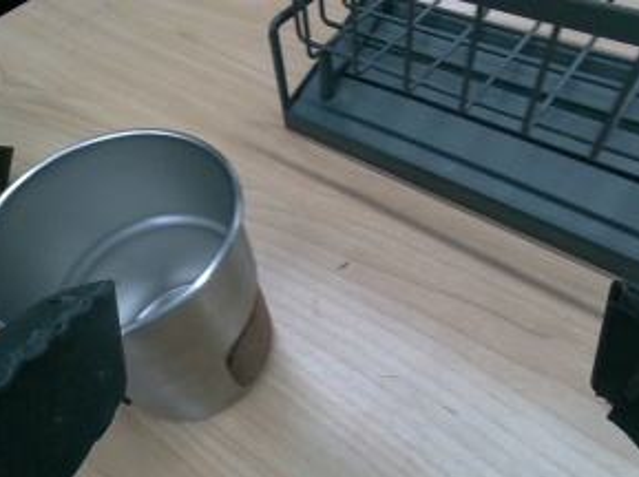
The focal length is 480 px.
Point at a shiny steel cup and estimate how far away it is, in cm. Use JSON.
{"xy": [120, 213], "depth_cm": 18.0}
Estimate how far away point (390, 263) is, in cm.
21.8
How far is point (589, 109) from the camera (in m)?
0.217
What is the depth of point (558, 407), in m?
0.175
